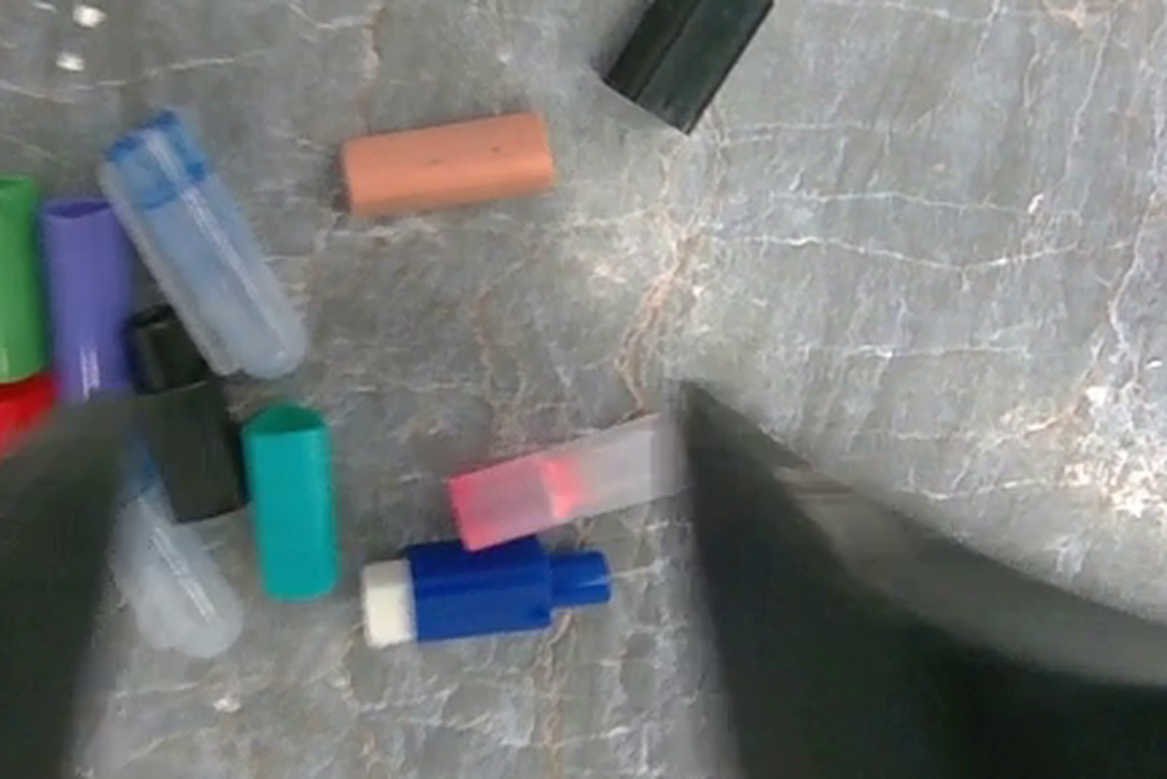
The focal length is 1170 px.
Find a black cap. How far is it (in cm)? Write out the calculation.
Pixel: (184, 421)
Endpoints: (149, 312), (217, 516)
Span in pixels = √((217 - 149)² + (516 - 312)²) = 215 px
Real span ≈ 3.4 cm
Distance from the camera = focal length · real span / span in pixels = 1170 · 3.4 / 215 = 18.5 cm
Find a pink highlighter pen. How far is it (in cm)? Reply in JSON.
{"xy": [613, 467], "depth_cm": 18.9}
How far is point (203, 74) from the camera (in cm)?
17.4
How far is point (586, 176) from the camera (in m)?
0.184
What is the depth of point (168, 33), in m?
0.172
